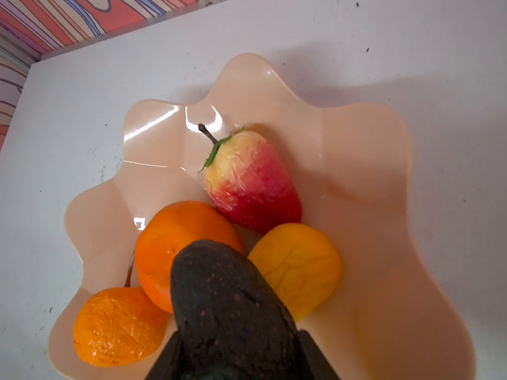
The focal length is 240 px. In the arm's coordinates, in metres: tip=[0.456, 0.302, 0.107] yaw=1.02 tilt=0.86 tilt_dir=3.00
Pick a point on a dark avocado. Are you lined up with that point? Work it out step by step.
Dark avocado: at (227, 320)
Spot straight below the gripper: (236, 344)
Gap right in the picture ≈ 0.003 m
Gap up in the picture ≈ 0.010 m
Picture right, in the arm's axes = (cos(yaw), sin(yaw)) = (cos(1.02), sin(1.02)) = (0.523, 0.852)
Picture up, in the arm's axes = (-sin(yaw), cos(yaw)) = (-0.852, 0.523)
Move = gap right × picture right + gap up × picture up = 0.003 × (0.523, 0.852) + 0.010 × (-0.852, 0.523) = (-0.007, 0.008) m
Target = tip + move = (0.456, 0.302) + (-0.007, 0.008) = (0.449, 0.310) m
Length of the move = √((-0.007)² + 0.008²) = 0.011 m
Lined up (within 0.02 m)? 0.011 < 0.02, so yes
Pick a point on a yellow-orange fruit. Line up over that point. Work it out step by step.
Yellow-orange fruit: at (300, 266)
Spot straight below the gripper: (236, 344)
Gap right in the picture ≈ 0.022 m
Gap up in the picture ≈ 0.030 m
Picture right, in the arm's axes = (cos(yaw), sin(yaw)) = (cos(1.02), sin(1.02)) = (0.523, 0.852)
Picture up, in the arm's axes = (-sin(yaw), cos(yaw)) = (-0.852, 0.523)
Move = gap right × picture right + gap up × picture up = 0.022 × (0.523, 0.852) + 0.030 × (-0.852, 0.523) = (-0.014, 0.034) m
Target = tip + move = (0.456, 0.302) + (-0.014, 0.034) = (0.442, 0.336) m
Length of the move = √((-0.014)² + 0.034²) = 0.037 m
Lined up already (within 0.02 m)? 0.037 ≥ 0.02, so no
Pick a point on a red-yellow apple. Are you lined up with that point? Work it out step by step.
Red-yellow apple: at (253, 183)
Spot straight below the gripper: (236, 344)
Gap right in the picture ≈ -0.003 m
Gap up in the picture ≈ 0.078 m
Picture right, in the arm's axes = (cos(yaw), sin(yaw)) = (cos(1.02), sin(1.02)) = (0.523, 0.852)
Picture up, in the arm's axes = (-sin(yaw), cos(yaw)) = (-0.852, 0.523)
Move = gap right × picture right + gap up × picture up = -0.003 × (0.523, 0.852) + 0.078 × (-0.852, 0.523) = (-0.068, 0.038) m
Target = tip + move = (0.456, 0.302) + (-0.068, 0.038) = (0.388, 0.340) m
Length of the move = √((-0.068)² + 0.038²) = 0.078 m
Lined up (within 0.02 m)? 0.078 ≥ 0.02, so no
